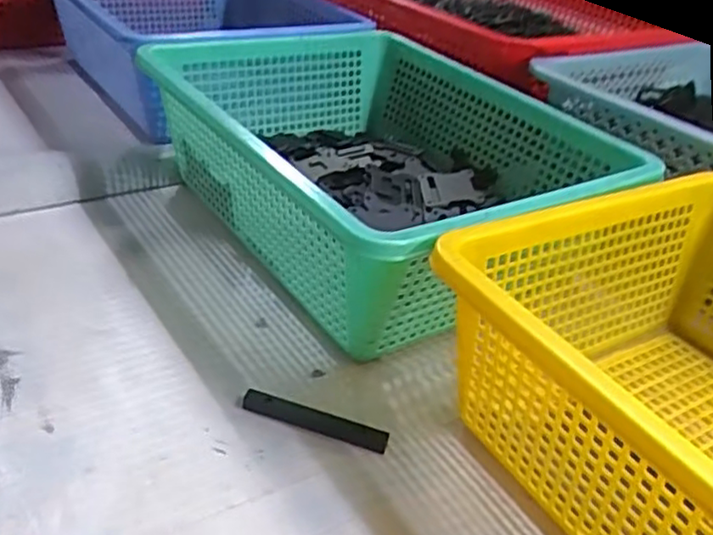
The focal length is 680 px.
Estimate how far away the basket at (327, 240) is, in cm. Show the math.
Edges: (177, 166), (665, 166)
Actual size: about 34.2 cm
Apparent size = 665 - 177 = 488 px
Depth = focal length * actual size / apparent size = 680 * 34.2 / 488 = 47.7 cm
